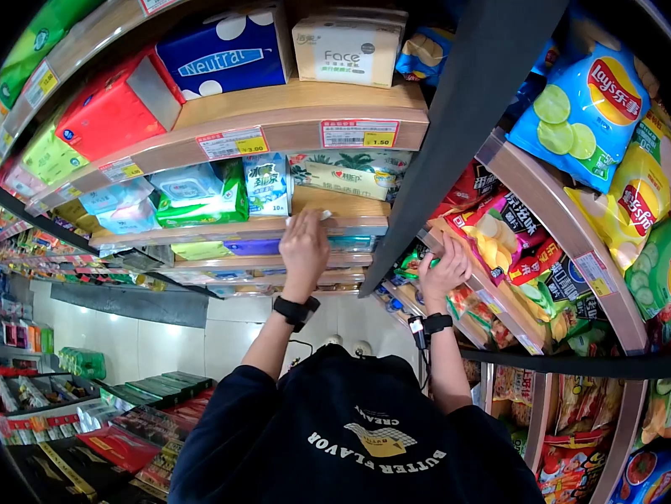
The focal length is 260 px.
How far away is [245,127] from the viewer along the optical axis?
204 mm

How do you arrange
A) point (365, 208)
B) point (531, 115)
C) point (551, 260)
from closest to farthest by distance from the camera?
point (531, 115)
point (551, 260)
point (365, 208)

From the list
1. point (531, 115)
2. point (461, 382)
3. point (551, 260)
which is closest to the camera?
point (531, 115)

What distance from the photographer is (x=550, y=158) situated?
165 millimetres

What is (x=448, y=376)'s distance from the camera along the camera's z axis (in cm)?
35.9

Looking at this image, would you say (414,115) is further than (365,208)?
No

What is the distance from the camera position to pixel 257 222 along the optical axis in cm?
46.6

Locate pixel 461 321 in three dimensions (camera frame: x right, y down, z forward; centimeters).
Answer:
(33.2, 18.4, 60.6)

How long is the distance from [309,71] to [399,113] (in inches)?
4.25

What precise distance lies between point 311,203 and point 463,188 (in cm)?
26.9

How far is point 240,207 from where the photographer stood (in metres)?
0.425

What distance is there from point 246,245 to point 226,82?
1.471ft

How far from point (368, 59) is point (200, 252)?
0.621 metres

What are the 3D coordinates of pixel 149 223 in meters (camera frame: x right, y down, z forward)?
(-0.372, -0.058, 0.416)

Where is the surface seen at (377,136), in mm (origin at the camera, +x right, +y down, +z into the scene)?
(39, -109, 225)

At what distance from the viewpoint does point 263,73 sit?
219 mm

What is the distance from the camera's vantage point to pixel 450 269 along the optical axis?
0.425 m

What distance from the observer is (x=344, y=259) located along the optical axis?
0.704m

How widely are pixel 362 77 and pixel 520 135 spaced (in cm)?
16.5

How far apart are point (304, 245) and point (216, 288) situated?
96.6 centimetres

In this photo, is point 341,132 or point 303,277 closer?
point 341,132

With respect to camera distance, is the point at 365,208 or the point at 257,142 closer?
the point at 257,142

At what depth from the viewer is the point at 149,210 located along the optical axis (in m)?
0.404
